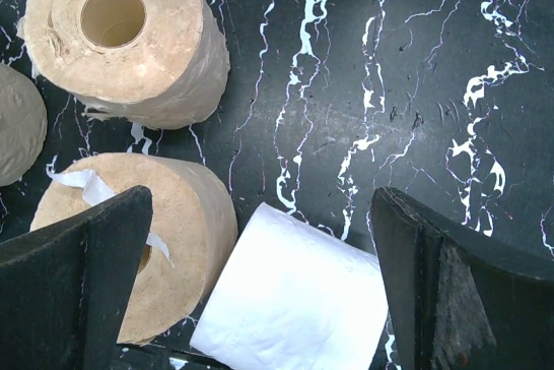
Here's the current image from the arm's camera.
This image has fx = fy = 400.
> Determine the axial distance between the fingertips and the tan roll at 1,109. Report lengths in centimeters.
Around 12.9 cm forward.
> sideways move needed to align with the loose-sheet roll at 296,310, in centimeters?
Something like 1.6 cm to the right.
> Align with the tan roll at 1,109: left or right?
Going by the photo, left.
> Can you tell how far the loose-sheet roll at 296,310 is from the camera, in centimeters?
It's roughly 23.1 cm from the lens.
